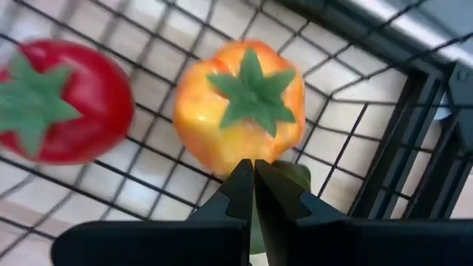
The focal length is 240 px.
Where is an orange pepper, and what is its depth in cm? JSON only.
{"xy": [220, 145], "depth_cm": 12.4}
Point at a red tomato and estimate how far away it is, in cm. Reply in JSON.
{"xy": [79, 139], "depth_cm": 12.2}
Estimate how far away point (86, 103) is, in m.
0.120
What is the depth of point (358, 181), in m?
0.205
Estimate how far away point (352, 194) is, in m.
0.205
